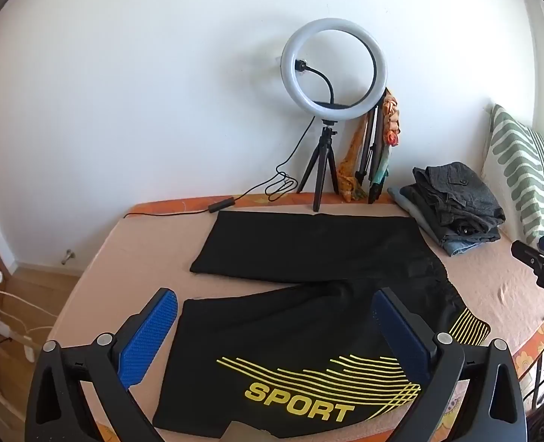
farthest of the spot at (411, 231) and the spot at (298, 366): the spot at (411, 231)
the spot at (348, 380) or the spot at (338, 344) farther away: the spot at (338, 344)
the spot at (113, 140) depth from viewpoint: 51 cm
